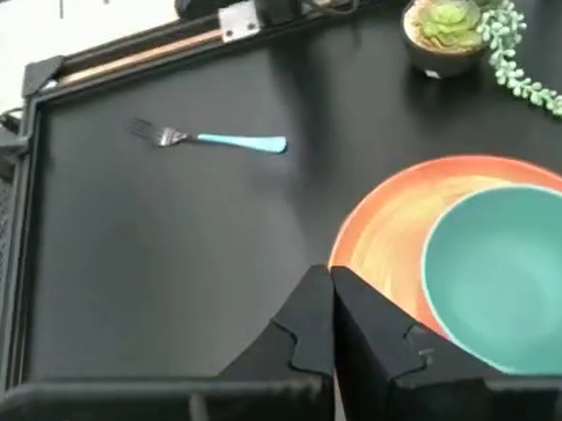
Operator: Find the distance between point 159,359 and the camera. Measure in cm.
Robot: 43.9 cm
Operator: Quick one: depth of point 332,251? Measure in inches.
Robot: 16.3 in
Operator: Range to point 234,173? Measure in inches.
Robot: 19.9 in
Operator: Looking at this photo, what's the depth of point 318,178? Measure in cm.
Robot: 47.8 cm
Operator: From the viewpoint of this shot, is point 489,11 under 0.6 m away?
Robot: yes
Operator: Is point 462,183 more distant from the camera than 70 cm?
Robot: no
